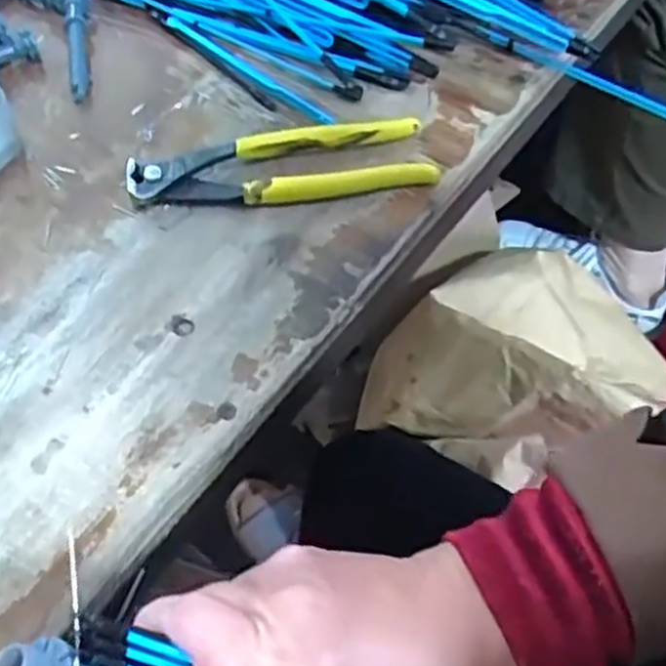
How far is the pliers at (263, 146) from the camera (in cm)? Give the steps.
Opposite edges: (131, 198), (433, 166)
True size across the line of sight ≈ 16.4 cm
Size in pixels = √((433 - 131)² + (198 - 166)²) = 304 px
Focal length ≈ 770 px
Depth = focal length × true size / size in pixels = 770 × 16.4 / 304 = 41.5 cm
